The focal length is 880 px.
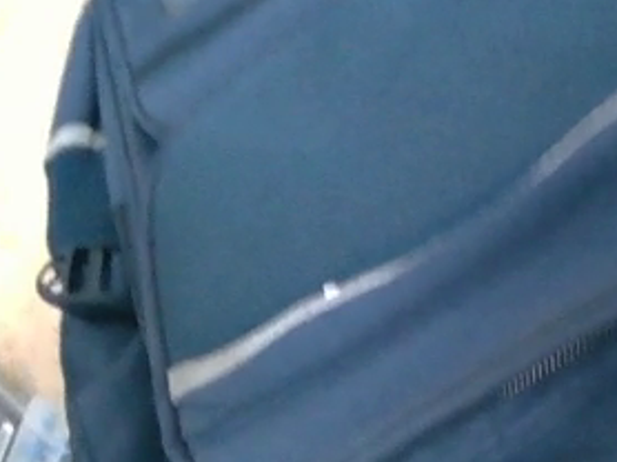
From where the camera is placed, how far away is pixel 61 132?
1.306 ft

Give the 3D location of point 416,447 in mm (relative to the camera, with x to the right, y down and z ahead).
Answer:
(25, 51, 204)

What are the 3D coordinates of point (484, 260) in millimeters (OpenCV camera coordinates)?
(41, 7, 200)

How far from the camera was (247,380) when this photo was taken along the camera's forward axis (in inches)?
9.31

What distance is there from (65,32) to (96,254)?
0.842ft

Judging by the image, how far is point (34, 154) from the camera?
539 mm

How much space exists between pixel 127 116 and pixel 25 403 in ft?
0.599

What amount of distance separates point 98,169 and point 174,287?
4.31 inches

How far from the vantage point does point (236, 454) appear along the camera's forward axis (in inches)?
9.20

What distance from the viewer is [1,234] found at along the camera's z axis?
1.768 feet

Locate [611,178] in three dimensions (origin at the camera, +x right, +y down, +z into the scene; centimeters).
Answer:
(6.6, -1.2, 18.5)

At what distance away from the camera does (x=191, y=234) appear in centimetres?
28.3

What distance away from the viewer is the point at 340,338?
22.1 centimetres

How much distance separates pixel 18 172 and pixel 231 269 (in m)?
0.322

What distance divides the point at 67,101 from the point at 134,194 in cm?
9.4

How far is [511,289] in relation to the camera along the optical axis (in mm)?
195

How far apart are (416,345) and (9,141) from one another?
417 mm

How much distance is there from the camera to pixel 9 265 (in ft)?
1.719
